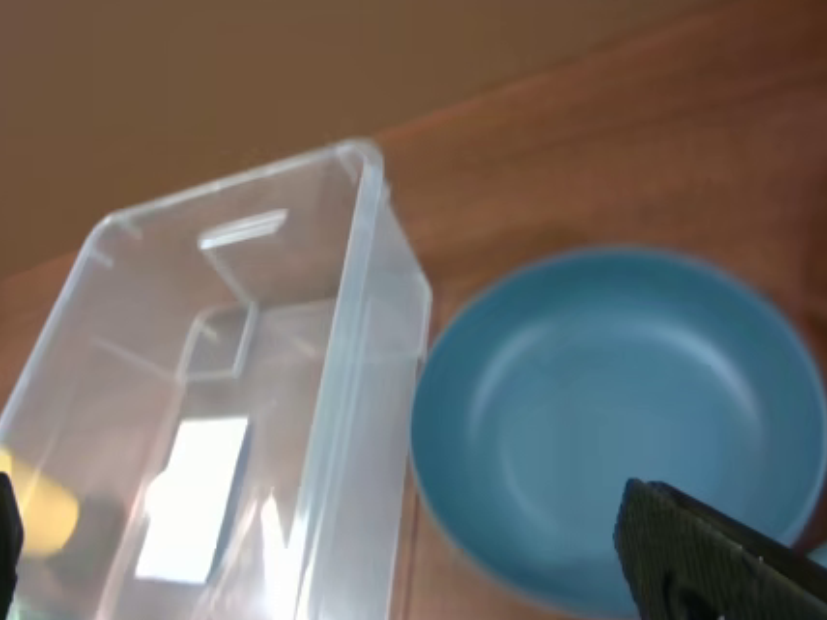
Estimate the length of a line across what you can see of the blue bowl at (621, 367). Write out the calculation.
Actual size ≈ 19.9 cm
Edge pixels: (434, 511), (798, 338)
Size in pixels = √((798 - 434)² + (511 - 338)²) = 403 px
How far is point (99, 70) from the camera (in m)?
0.612
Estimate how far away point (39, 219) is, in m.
0.788
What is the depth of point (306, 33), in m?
0.563
